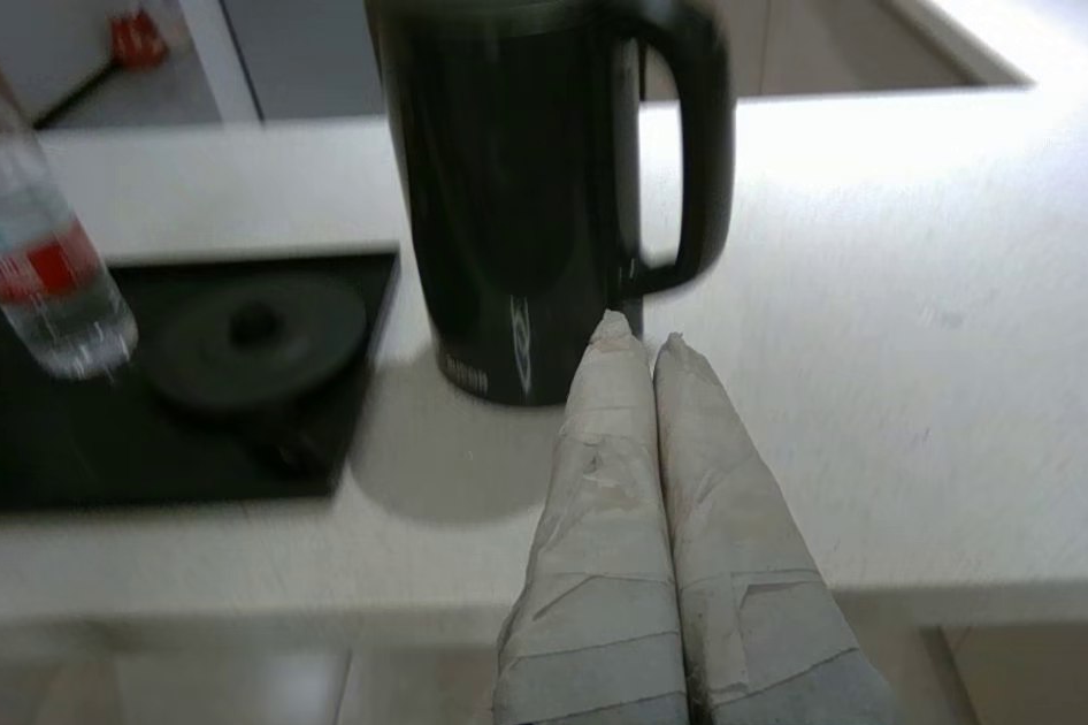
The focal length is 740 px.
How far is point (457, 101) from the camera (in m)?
0.325
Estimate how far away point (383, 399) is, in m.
0.460
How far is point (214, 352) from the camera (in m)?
0.468
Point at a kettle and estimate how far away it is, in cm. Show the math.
Location: (525, 172)
Endpoints: (406, 203), (730, 203)
Apparent size = 730 − 406 = 324 px
True size ≈ 16.4 cm
Distance = focal length × true size ÷ apparent size = 740 × 16.4 ÷ 324 = 37.5 cm
